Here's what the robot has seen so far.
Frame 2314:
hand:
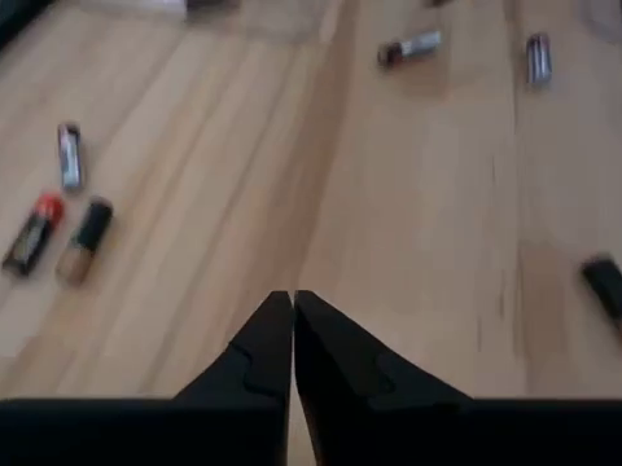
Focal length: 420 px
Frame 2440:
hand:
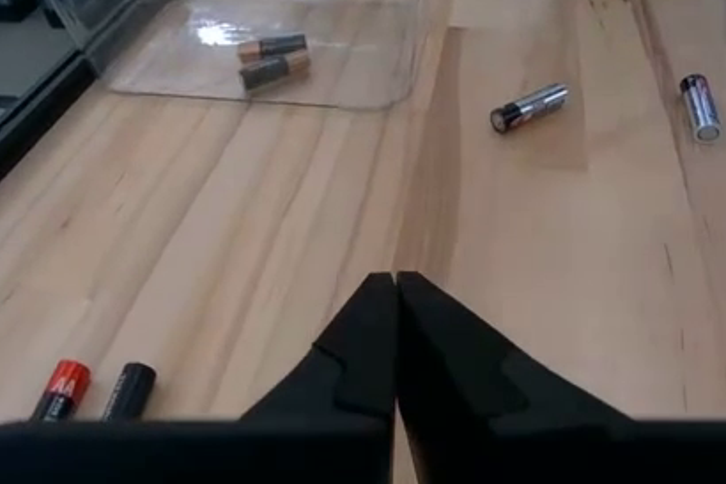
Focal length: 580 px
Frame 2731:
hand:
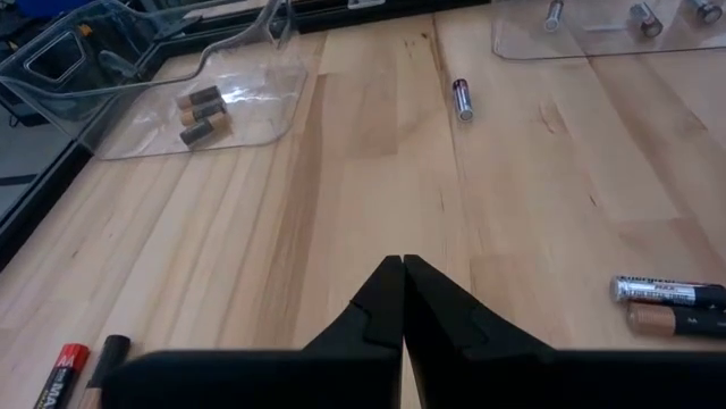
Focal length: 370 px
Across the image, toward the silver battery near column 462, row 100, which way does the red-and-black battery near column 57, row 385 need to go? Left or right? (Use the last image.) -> right
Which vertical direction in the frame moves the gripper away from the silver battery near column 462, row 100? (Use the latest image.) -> down
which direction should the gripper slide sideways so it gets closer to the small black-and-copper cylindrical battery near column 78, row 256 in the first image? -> left
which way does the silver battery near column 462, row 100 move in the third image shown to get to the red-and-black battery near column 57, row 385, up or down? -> down
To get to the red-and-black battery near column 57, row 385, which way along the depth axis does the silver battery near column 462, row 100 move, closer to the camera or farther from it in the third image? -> closer
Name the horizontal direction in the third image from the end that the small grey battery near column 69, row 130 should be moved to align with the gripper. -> right
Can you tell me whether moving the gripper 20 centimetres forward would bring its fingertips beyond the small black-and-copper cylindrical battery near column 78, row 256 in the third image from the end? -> Yes.
